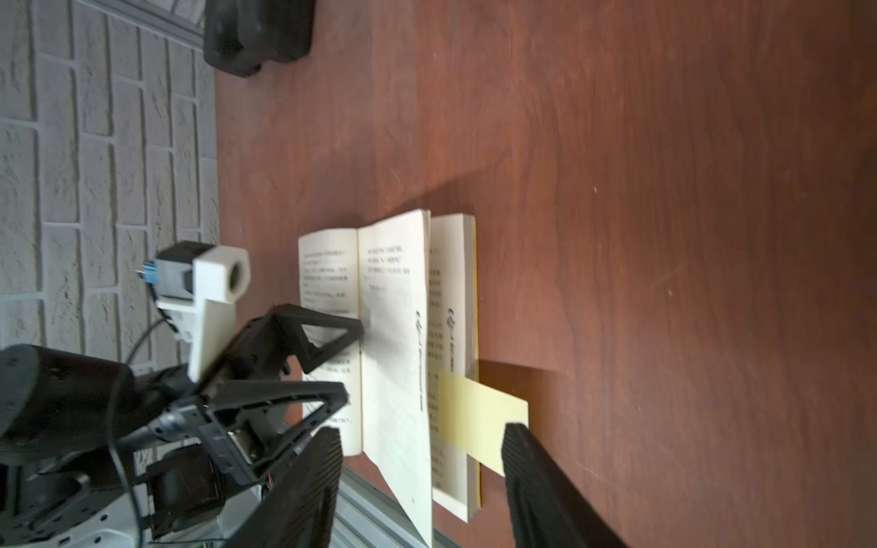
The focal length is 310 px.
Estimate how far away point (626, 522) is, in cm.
17.2
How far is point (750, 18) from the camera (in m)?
0.14
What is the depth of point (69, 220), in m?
0.56
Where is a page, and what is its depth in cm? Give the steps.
Location: (394, 370)
Opposite edges: (394, 217), (395, 496)
Apparent span = √((395 - 394)² + (496 - 217)²) = 279 px
Physical span ≈ 22.7 cm
Depth = focal length × physical span / apparent span = 310 × 22.7 / 279 = 25.2 cm
